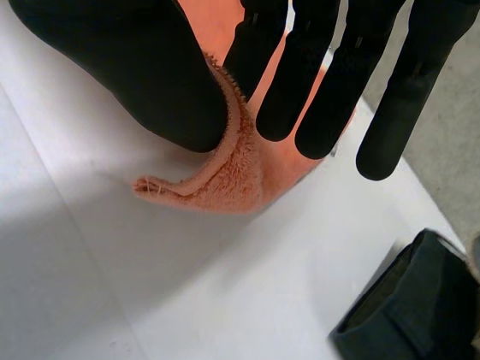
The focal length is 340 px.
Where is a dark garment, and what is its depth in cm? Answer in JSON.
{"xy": [409, 327], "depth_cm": 21.0}
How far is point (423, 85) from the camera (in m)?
0.115
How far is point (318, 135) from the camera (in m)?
0.131
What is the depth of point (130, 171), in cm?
19.8
